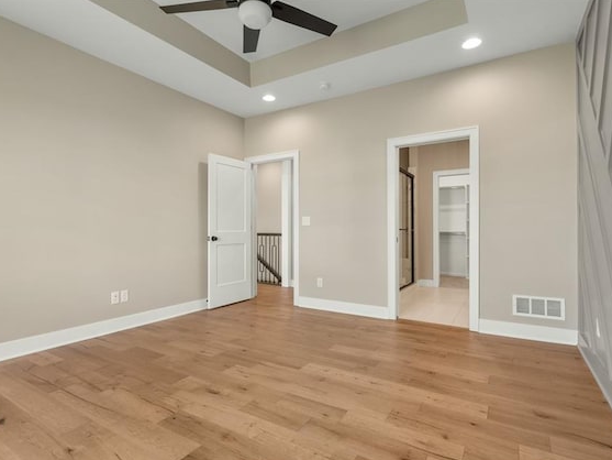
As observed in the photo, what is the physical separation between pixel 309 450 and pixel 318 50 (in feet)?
11.7

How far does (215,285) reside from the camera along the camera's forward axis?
14.3 feet

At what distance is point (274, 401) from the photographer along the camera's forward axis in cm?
196

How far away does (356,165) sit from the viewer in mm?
4108

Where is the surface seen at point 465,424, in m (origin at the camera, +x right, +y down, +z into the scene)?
(0.84, 1.03, 1.72)

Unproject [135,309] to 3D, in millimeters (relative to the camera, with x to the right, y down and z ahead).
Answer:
(-1894, 885, 3570)

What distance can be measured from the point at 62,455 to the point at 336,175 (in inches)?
142

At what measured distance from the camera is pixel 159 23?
2925mm

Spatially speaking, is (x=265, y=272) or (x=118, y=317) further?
(x=265, y=272)

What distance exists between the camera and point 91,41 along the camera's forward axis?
295 centimetres

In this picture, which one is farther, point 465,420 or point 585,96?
point 585,96

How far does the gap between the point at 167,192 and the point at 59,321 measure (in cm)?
174

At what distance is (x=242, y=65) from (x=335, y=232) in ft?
7.65

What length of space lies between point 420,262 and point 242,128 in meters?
4.09

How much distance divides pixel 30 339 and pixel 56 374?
705 mm

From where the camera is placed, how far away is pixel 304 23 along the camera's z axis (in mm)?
2542

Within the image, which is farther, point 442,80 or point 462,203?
point 462,203

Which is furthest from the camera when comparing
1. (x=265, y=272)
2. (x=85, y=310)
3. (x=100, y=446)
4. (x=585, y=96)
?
(x=265, y=272)

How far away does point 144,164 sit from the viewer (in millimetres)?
3681

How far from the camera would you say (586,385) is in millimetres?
2168

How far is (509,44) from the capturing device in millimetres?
3027

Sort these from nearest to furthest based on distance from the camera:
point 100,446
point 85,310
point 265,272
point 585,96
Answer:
1. point 100,446
2. point 585,96
3. point 85,310
4. point 265,272

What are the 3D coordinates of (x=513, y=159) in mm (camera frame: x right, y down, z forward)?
(2044, -699, 3213)
